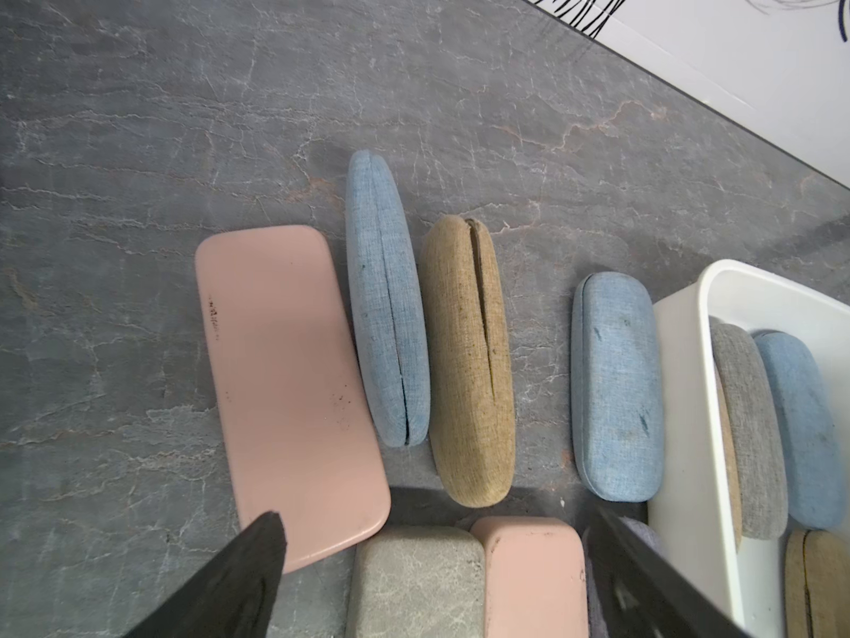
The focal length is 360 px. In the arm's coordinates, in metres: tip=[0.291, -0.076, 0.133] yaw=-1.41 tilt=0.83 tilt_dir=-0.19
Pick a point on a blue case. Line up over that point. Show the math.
Blue case: at (617, 417)
Going straight down, the gripper lands at: (370, 484)
Offset right in the image ≈ 0.173 m
Offset up in the image ≈ 0.035 m
Image right, in the arm's axes = (cos(yaw), sin(yaw)) = (cos(-1.41), sin(-1.41)) = (0.160, -0.987)
Image up, in the arm's axes = (-sin(yaw), cos(yaw)) = (0.987, 0.160)
Move = offset right · image right + offset up · image up = 0.173 · (0.160, -0.987) + 0.035 · (0.987, 0.160) = (0.062, -0.165) m
New position = tip + move = (0.291, -0.076) + (0.062, -0.165) = (0.353, -0.241) m
Length of the move = √(0.062² + (-0.165)²) = 0.176 m
Lined up to begin with (within 0.02 m)? 0.176 ≥ 0.02, so no
